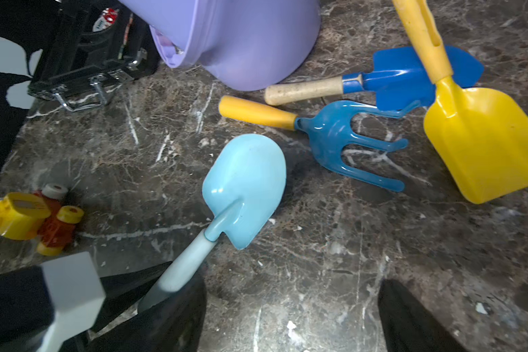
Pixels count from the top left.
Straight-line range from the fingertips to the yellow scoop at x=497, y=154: 7.7 in.
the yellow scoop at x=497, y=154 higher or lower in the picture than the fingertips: Higher.
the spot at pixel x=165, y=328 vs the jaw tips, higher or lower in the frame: Lower.
